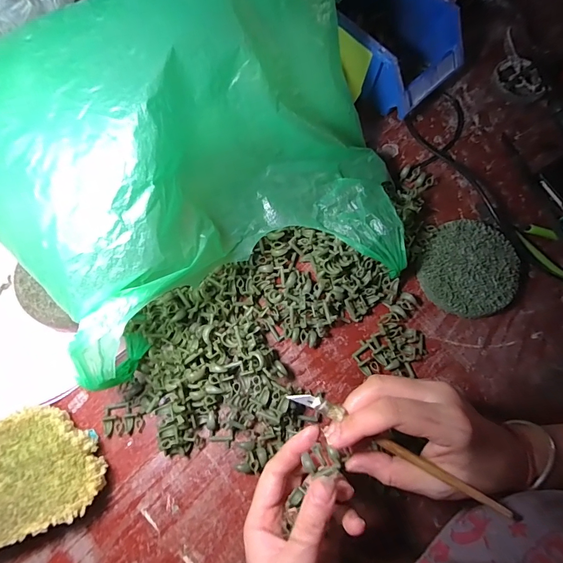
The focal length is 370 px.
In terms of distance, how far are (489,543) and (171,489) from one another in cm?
25.3

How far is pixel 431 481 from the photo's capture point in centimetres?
25.0

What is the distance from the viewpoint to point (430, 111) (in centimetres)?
47.8

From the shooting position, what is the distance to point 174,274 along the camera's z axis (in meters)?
0.27

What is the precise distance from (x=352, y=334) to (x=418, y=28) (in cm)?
39.2

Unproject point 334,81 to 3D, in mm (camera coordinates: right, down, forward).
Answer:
(50, -187, 346)

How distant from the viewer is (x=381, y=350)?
373 millimetres

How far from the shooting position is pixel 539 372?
15.05 inches

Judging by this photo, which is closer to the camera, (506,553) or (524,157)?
(506,553)

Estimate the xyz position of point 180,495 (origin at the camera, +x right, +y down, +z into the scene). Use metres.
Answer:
(-0.091, 0.192, 0.332)

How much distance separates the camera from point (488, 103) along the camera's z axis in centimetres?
48.9

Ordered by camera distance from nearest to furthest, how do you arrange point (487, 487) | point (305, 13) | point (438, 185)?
1. point (487, 487)
2. point (305, 13)
3. point (438, 185)

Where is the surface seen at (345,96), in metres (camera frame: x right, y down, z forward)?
(0.064, -0.183, 0.367)

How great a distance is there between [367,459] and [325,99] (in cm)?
31.2

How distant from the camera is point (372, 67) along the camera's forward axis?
1.368ft

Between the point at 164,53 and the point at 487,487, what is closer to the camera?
the point at 164,53

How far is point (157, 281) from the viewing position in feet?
0.86

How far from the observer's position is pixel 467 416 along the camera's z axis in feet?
0.80

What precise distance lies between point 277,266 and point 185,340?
11.9 cm

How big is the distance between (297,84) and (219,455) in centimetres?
34.2

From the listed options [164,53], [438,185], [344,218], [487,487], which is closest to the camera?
[164,53]

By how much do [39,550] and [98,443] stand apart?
9.3cm
